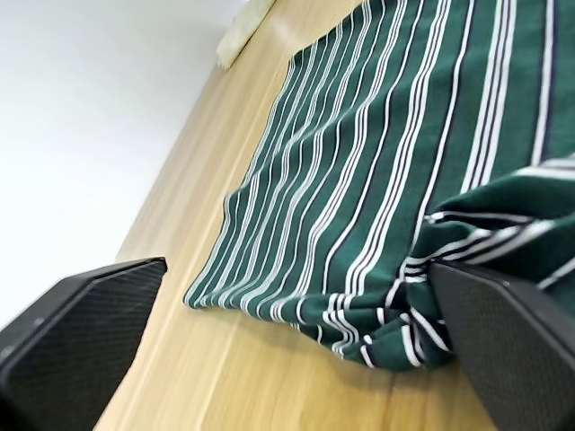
depth of the pale wall at (90, 108)
around 0.586 m
the depth at point (359, 343)?
around 0.105 m
Which is nearer to us in this shot, point (481, 317) or point (386, 342)?
point (481, 317)
